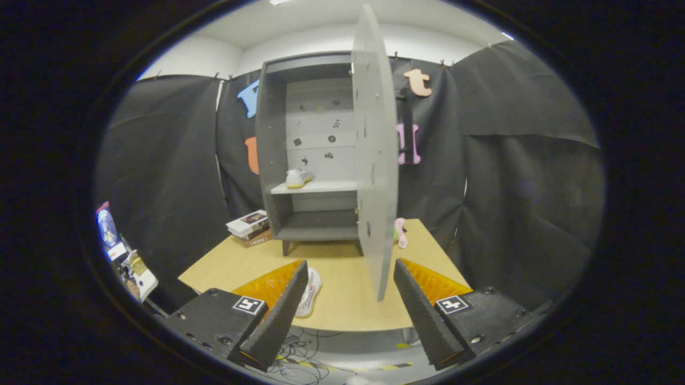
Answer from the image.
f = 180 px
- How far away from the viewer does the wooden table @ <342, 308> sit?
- 0.437 m
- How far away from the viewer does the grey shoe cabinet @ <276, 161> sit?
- 0.658 m
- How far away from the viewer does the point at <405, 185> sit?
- 1.140 m
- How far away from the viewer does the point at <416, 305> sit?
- 0.087 m
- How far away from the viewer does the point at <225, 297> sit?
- 0.066 m
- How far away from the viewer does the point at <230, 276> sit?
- 0.547 m
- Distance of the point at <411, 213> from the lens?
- 1.195 m
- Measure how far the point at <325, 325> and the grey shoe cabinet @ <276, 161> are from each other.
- 0.692 m
